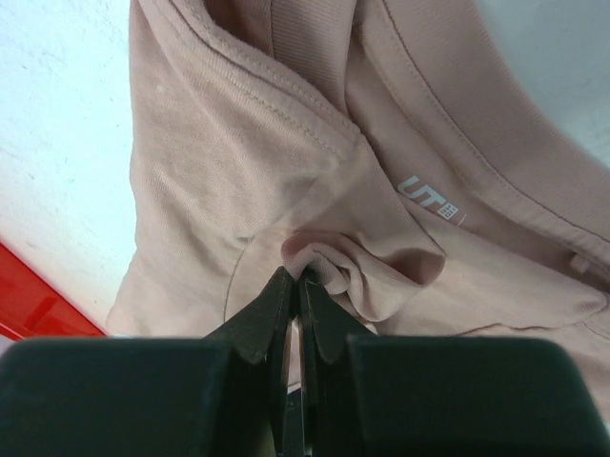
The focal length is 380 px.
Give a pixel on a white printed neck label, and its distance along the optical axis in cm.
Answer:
(427, 200), 11.8 cm

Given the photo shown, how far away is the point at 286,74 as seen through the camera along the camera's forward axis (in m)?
0.094

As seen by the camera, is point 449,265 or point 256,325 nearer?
point 256,325

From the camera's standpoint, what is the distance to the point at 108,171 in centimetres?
22.1

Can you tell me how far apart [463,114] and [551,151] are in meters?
0.025

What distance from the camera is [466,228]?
124 mm

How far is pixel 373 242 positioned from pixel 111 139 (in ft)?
0.483

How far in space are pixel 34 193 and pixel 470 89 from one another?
1.081 ft

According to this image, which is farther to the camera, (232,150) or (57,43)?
(57,43)

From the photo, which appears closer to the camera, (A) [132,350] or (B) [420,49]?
(A) [132,350]

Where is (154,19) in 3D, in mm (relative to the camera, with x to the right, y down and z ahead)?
(-37, -52, 93)

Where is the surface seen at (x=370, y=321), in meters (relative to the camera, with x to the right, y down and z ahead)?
(0.031, 0.044, 0.175)

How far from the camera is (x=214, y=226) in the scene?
0.488ft

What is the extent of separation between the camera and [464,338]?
3.4 centimetres

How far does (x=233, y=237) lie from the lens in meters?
0.153

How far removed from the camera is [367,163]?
113mm

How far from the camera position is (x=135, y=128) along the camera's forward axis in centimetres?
12.4

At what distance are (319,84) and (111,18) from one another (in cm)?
8.6
